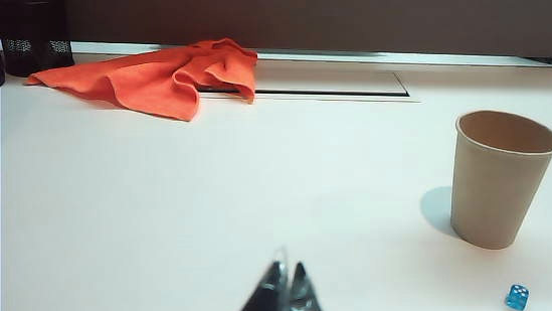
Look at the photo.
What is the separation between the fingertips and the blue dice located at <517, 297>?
About 10.7 inches.
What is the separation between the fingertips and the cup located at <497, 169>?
About 10.6 inches.
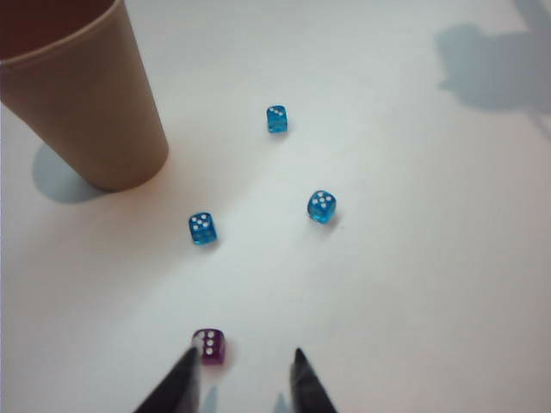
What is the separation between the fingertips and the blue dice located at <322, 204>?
About 4.4 inches.
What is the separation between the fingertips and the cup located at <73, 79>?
About 5.3 inches.
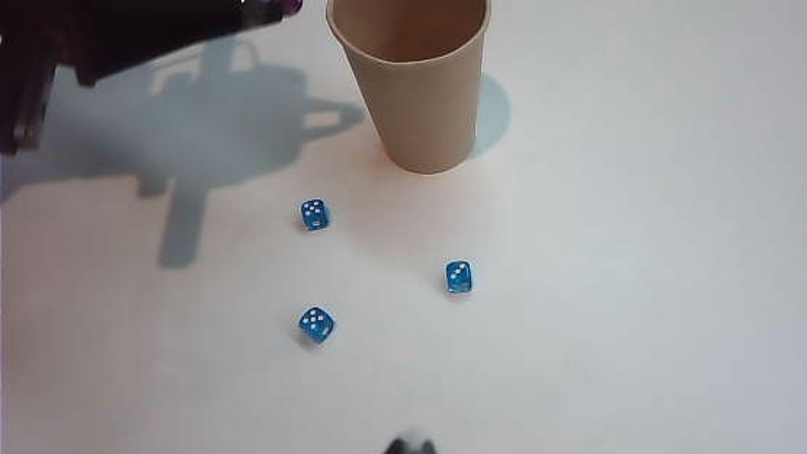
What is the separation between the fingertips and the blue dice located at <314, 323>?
About 8.6 inches.
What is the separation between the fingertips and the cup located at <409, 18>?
About 11.2 inches.
